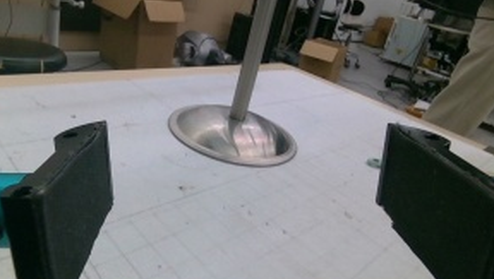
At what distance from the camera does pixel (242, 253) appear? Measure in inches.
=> Around 10.2in.
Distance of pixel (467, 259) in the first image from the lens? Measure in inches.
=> Around 3.0in.
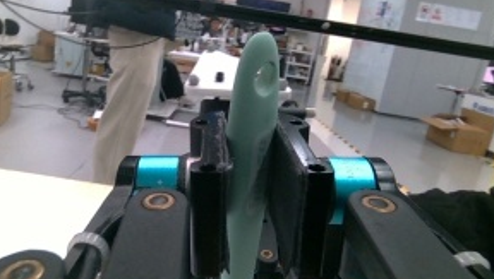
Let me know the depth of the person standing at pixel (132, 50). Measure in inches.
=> Around 50.4in.
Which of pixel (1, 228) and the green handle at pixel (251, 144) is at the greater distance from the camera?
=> Pixel (1, 228).
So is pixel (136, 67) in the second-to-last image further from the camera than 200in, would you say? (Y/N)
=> N.
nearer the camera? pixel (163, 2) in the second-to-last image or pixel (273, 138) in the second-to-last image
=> Pixel (273, 138) in the second-to-last image.
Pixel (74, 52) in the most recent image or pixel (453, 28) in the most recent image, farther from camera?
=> Pixel (453, 28) in the most recent image.
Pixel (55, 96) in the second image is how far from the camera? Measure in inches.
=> Around 135.4in.
